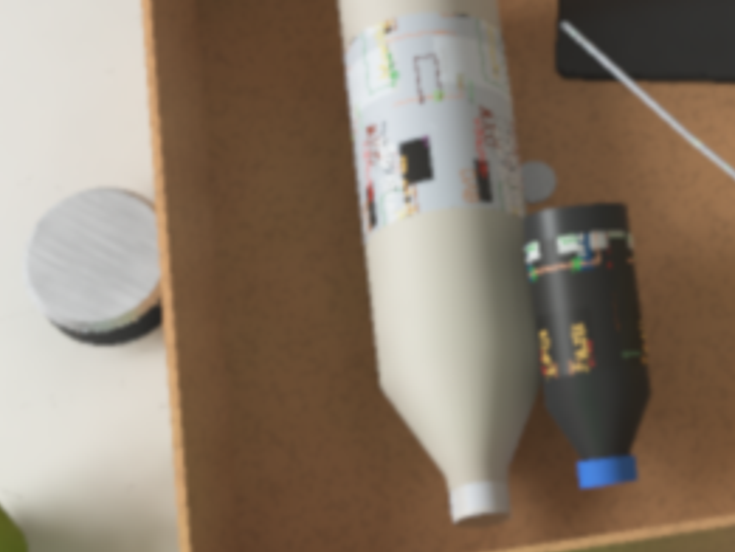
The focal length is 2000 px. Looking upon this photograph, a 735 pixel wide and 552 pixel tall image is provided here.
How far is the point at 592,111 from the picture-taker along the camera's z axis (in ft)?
3.75

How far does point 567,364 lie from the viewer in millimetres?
1003

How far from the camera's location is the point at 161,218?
3.388ft

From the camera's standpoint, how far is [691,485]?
1057 millimetres

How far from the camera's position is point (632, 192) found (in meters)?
1.12

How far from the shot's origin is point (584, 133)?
1139 mm

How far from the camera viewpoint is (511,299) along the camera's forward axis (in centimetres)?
103.1
